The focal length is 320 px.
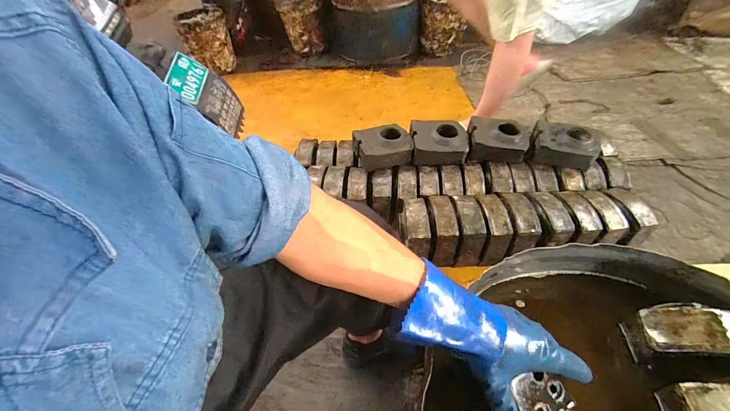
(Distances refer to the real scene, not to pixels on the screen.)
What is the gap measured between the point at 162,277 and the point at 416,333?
0.812 feet

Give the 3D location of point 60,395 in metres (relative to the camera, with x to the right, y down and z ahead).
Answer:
(-0.157, 0.098, 0.164)

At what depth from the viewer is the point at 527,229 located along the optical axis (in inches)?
35.17

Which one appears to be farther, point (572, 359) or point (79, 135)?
point (572, 359)

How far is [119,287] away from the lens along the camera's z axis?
7.83 inches

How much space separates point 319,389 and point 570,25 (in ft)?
8.869

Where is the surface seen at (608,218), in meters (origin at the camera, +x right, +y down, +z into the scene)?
(0.697, 0.038, 0.912)

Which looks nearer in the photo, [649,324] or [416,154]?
[649,324]

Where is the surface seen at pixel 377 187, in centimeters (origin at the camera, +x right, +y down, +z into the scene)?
(4.1, -5.9, 103.7)

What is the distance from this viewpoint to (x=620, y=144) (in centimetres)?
144.4

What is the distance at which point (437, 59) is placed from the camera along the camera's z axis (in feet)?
7.576

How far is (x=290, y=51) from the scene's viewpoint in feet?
7.942

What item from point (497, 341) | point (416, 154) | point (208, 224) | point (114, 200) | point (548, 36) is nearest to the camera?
point (114, 200)

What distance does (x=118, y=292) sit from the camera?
198mm

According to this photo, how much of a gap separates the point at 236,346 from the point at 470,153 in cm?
95.1

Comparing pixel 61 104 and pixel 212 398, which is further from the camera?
pixel 212 398

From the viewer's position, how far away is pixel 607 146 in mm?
1111

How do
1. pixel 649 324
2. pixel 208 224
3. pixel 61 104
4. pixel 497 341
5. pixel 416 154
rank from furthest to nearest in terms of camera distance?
pixel 416 154 > pixel 649 324 > pixel 497 341 > pixel 208 224 > pixel 61 104

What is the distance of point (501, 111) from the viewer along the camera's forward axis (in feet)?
5.331

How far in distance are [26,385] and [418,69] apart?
2.294 metres

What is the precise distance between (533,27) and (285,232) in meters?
1.129

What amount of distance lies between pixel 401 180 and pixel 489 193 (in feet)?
0.933

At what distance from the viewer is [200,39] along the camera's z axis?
2.126m
